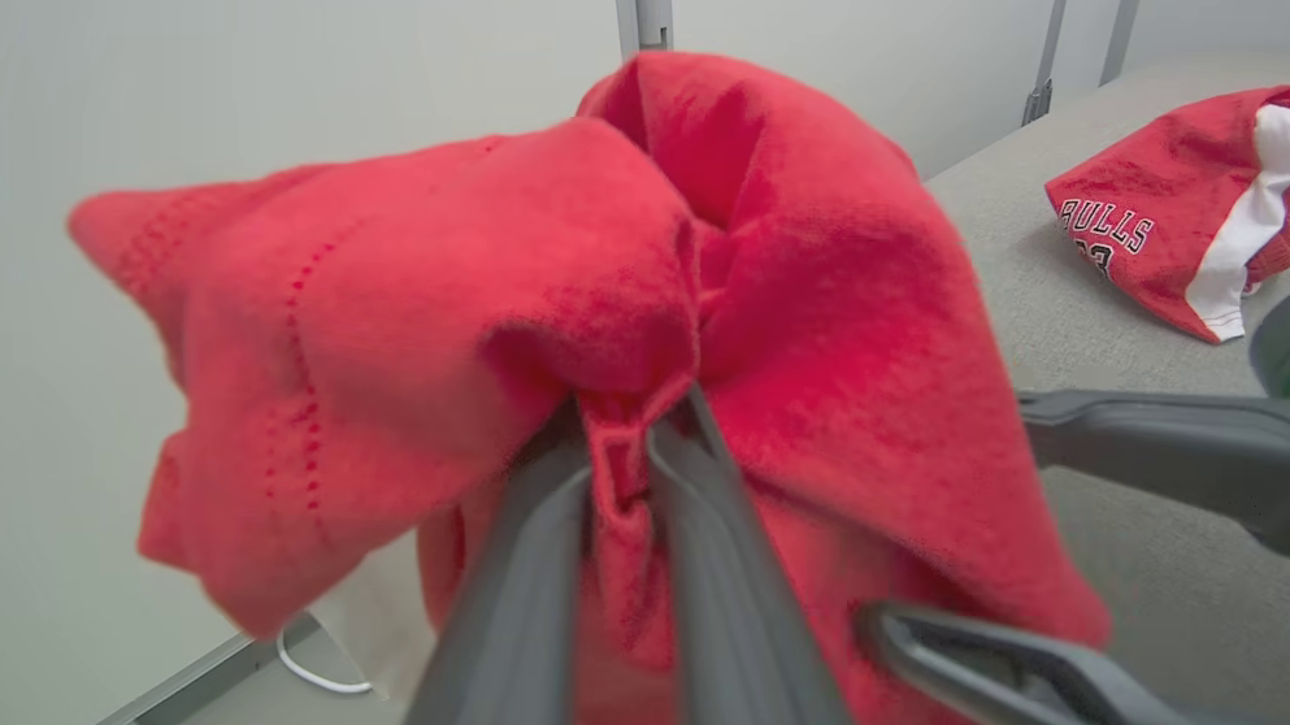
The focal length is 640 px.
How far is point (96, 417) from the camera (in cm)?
46.2
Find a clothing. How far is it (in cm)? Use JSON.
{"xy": [431, 322], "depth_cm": 6.9}
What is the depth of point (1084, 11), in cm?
129.7
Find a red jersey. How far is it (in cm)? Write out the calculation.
Position in the image: (1199, 191)
Edges: (1122, 291), (1266, 87)
Size in pixels = sqrt((1266 - 1122)^2 + (291 - 87)^2) = 250 px
Real size: about 15.2 cm
Distance = focal length * real size / size in pixels = 640 * 15.2 / 250 = 38.9 cm
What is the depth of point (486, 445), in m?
0.08
